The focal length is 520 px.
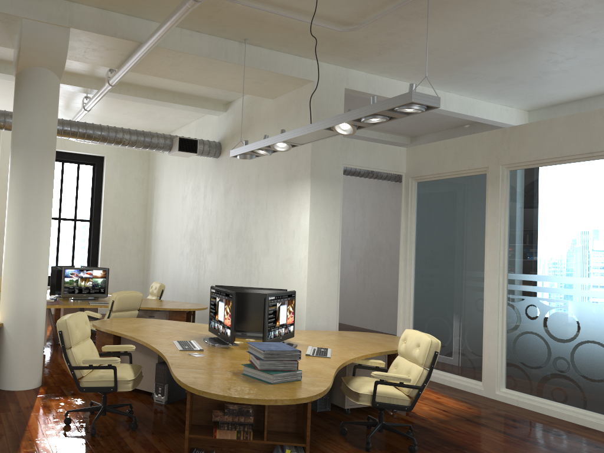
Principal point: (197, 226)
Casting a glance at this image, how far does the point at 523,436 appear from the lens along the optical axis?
16.9ft

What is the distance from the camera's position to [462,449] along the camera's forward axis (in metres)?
4.70

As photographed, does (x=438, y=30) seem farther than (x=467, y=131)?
No

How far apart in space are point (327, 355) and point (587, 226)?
11.2 feet

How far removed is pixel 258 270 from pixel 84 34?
4.39 meters

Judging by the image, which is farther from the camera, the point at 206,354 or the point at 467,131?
the point at 467,131

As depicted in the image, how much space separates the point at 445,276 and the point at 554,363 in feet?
5.69

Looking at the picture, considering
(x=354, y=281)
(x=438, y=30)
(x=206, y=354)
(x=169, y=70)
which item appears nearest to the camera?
(x=206, y=354)

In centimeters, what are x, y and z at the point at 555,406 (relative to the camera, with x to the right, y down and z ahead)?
(403, 203, 588)

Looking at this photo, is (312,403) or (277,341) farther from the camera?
(312,403)

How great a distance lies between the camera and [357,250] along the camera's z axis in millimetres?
13081

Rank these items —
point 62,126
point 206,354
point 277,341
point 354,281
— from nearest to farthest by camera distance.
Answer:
point 206,354 → point 277,341 → point 62,126 → point 354,281

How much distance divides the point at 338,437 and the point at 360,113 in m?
2.96

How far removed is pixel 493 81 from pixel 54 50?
638cm

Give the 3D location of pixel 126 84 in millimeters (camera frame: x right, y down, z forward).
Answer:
(-1204, -2416, 8871)

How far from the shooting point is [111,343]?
6.08 metres

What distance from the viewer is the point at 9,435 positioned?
178 inches

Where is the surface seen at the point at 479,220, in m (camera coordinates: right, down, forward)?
(3.75, -0.07, 6.95)

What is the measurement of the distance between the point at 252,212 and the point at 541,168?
4046mm

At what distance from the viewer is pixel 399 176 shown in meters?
11.8

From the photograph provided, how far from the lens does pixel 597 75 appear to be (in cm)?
744

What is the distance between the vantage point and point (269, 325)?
5029 mm

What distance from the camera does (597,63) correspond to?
7016 millimetres
